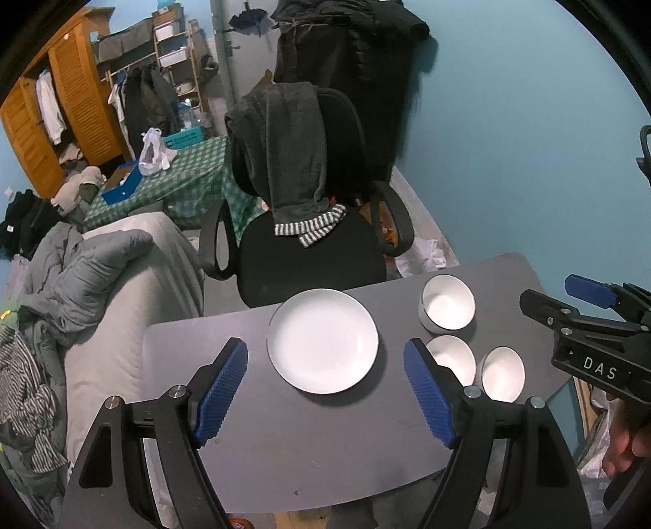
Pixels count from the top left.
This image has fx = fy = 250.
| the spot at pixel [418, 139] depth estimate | 889 millimetres. |
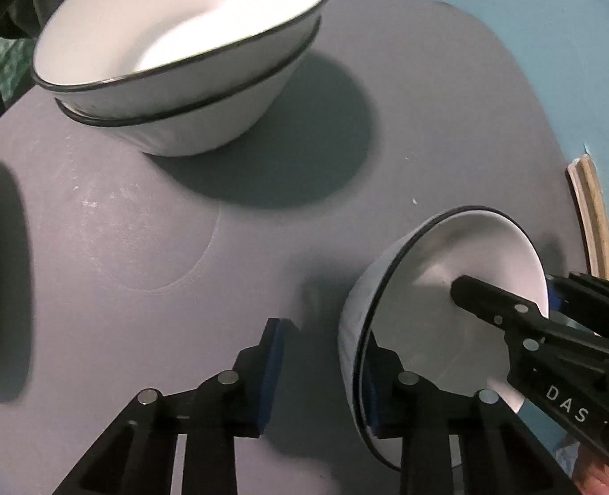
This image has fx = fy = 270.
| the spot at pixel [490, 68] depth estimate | 182 millimetres. |
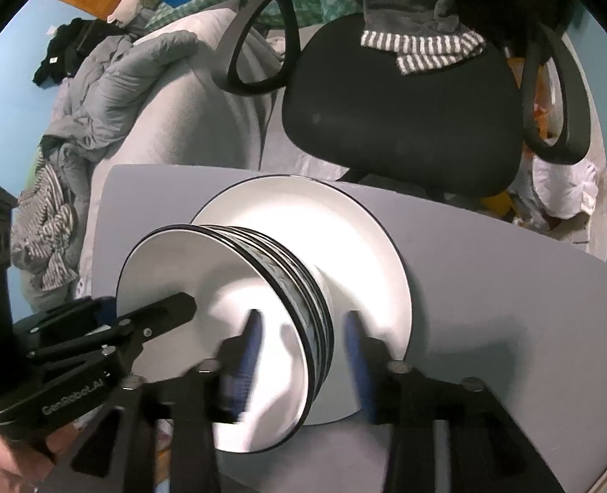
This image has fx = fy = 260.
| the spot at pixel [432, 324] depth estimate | 168 millimetres. |
